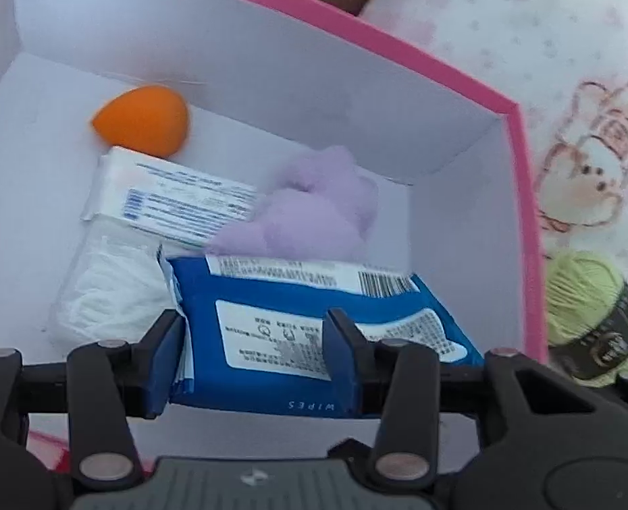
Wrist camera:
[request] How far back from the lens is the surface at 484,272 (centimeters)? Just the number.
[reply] 24.9
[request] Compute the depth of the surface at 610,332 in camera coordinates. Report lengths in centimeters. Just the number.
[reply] 30.6
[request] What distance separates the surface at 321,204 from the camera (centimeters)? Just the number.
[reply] 25.5
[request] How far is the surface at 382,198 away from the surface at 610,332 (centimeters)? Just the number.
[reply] 19.0
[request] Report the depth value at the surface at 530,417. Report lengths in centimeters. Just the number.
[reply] 7.5
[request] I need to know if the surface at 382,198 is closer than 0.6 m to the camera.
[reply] Yes.
